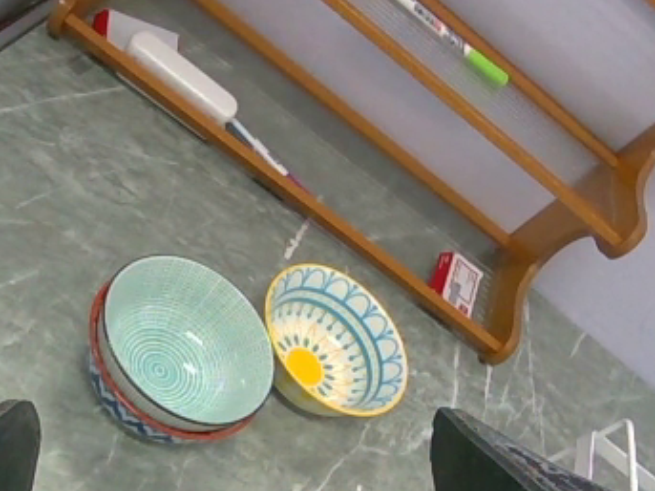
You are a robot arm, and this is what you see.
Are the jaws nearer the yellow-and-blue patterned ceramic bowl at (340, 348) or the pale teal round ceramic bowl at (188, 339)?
the pale teal round ceramic bowl

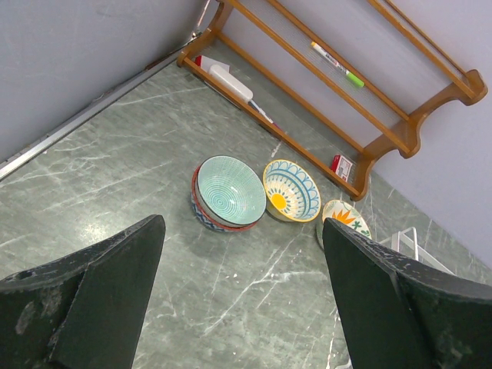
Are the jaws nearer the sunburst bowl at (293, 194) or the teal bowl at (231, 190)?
the teal bowl

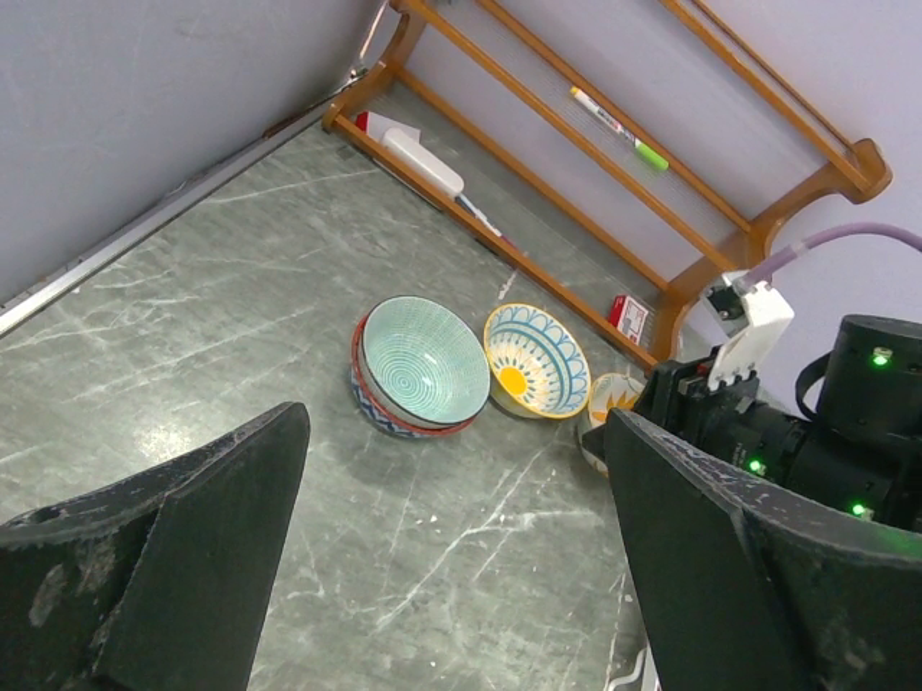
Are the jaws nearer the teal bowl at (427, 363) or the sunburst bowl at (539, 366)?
the teal bowl

